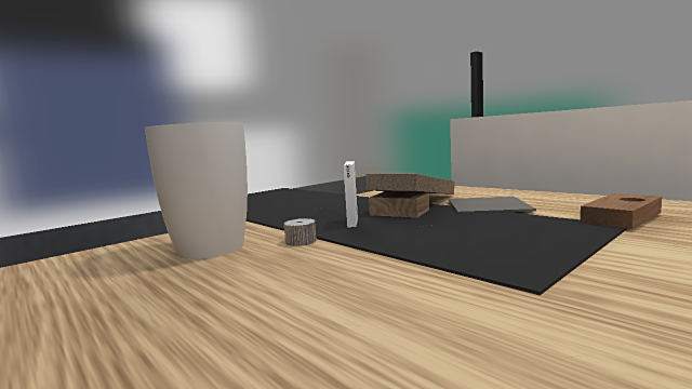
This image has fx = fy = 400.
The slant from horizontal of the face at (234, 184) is 85°.
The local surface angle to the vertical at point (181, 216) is 8°.
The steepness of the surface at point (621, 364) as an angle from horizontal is 0°.
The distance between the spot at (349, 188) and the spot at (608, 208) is 28 centimetres.
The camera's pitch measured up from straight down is 81°.
